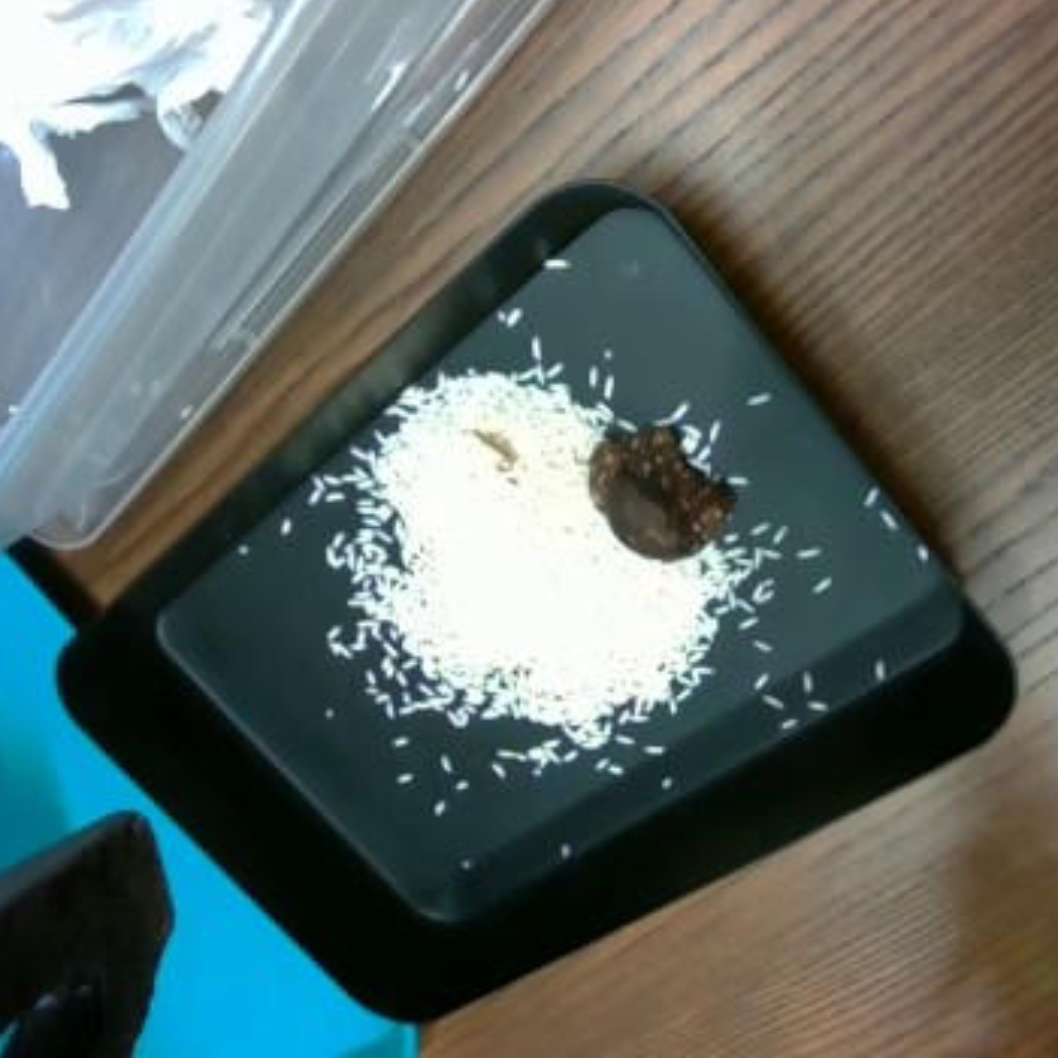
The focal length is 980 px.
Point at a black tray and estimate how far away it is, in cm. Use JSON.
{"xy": [433, 905], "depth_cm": 38.7}
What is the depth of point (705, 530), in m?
0.288
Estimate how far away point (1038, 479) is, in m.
0.279
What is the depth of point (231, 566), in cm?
34.7
